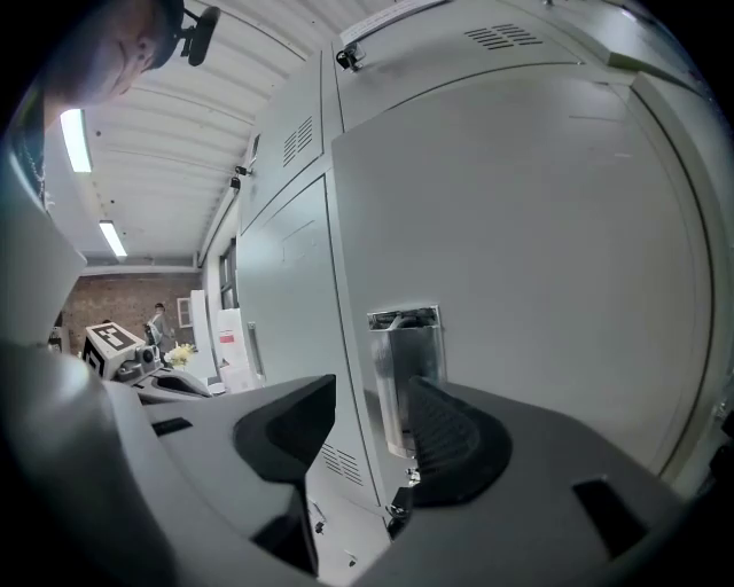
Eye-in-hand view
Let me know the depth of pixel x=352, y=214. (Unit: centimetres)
It's about 13.2 cm away.
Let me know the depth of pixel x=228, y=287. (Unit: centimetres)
It's about 274.6 cm away.
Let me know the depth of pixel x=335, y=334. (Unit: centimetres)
It's about 15.6 cm away.
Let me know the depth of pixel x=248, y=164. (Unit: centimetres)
It's about 30.7 cm away.
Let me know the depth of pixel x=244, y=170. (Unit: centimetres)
It's about 28.1 cm away.
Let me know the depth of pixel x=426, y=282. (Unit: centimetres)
It's about 10.3 cm away.
